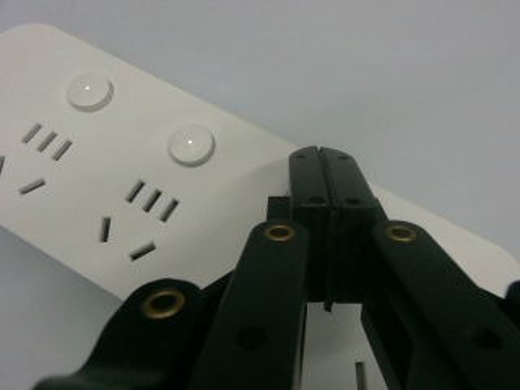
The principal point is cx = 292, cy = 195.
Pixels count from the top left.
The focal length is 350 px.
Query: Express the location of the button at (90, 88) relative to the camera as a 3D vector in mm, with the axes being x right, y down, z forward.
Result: [-70, -37, 121]
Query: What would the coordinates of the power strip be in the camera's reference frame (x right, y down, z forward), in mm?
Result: [-52, -6, 112]
